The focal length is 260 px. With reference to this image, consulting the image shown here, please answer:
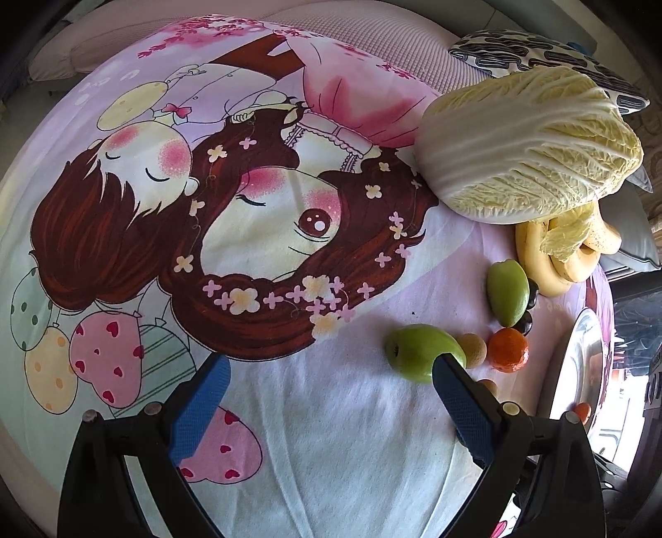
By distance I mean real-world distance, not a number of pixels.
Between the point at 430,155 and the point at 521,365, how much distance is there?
0.173m

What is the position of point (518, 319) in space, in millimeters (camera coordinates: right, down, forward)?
(155, 28, 165)

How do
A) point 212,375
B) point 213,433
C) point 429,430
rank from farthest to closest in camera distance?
point 429,430, point 213,433, point 212,375

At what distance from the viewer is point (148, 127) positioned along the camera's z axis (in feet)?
0.406

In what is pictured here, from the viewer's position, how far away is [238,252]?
142 millimetres

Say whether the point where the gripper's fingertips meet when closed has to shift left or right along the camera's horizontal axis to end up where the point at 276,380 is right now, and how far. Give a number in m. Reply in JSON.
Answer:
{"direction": "left", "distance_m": 0.030}

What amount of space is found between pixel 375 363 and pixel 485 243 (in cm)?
14.6

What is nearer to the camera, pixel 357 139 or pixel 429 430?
pixel 429 430

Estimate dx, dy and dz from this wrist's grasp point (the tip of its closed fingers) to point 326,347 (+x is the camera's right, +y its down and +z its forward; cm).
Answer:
(-0.2, 0.1, 1.3)

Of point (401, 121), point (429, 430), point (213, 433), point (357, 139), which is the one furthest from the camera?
point (401, 121)

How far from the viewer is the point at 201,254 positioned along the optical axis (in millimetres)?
136

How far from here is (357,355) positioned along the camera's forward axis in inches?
5.80

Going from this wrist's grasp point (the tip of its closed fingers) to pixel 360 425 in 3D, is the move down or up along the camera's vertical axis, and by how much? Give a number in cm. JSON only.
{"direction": "down", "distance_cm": 5.2}

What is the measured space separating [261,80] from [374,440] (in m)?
0.292

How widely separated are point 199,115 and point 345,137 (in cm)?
11.5

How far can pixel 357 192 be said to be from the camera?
0.544ft

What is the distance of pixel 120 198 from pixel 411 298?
0.689 feet

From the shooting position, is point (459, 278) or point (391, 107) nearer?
point (459, 278)

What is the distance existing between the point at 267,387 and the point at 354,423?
0.057 metres

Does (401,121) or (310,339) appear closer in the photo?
(310,339)

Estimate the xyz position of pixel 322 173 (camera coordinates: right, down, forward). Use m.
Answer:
(-0.005, -0.077, 0.163)

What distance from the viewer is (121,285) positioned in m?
0.117

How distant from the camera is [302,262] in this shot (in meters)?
0.150

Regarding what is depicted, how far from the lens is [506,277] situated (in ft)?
0.541

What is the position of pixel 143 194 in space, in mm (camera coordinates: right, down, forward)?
(-123, -59, 126)

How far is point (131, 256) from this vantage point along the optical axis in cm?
12.3

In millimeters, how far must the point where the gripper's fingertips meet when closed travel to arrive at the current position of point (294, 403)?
38
